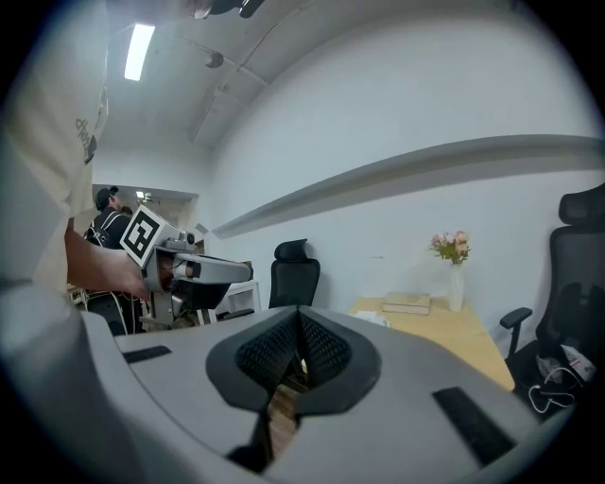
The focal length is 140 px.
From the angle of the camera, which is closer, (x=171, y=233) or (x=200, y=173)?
(x=171, y=233)

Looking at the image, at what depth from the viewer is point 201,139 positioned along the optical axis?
202.0cm

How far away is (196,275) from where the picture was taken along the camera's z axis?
0.159m

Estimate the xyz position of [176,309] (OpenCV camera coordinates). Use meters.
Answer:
(-0.183, 0.104, 0.156)

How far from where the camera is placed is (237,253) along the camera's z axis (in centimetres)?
188.0

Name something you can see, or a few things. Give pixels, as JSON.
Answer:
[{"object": "pack", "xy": [370, 318]}]

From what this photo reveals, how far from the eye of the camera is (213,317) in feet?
3.618

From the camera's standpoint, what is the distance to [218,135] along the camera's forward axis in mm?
2065

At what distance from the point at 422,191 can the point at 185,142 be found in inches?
136.25

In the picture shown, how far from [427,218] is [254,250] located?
5.238 feet

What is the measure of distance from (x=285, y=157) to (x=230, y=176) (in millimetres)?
1071

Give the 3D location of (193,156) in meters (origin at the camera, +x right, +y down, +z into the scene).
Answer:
(-1.999, -1.513, 2.049)

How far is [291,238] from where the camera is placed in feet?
4.085

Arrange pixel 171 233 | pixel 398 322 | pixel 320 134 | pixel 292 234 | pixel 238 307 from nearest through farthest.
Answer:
pixel 171 233, pixel 398 322, pixel 320 134, pixel 292 234, pixel 238 307

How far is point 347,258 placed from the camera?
36.66 inches

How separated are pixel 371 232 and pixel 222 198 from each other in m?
1.936

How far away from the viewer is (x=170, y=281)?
0.159 m

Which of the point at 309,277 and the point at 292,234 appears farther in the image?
the point at 292,234
